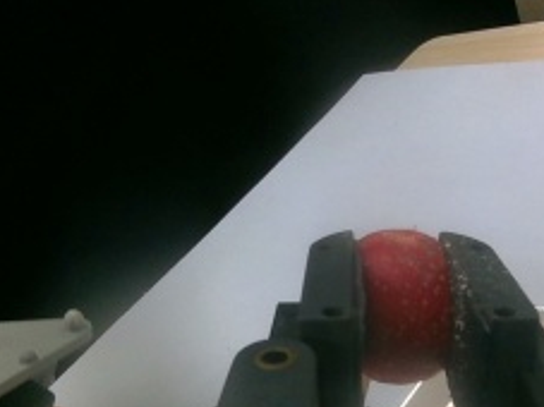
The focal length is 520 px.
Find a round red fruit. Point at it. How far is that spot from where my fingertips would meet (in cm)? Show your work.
Where the fingertips would meet: at (390, 273), depth ~ 11.2 cm
Round red fruit: at (401, 305), depth ~ 9.2 cm
Forward = object depth - fingertip depth = 9.2 - 11.2 = -2.0 cm
Right of the fingertips ~ 0.0 cm
Down from the fingertips ~ 0.4 cm
Straight-line distance = sqrt(forward**2 + right**2 + down**2) = sqrt((-2.0)**2 + 0.0**2 + 0.4**2) = 2.0 cm
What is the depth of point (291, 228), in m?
0.435
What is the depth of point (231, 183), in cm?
102.9
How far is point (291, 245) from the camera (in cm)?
41.4
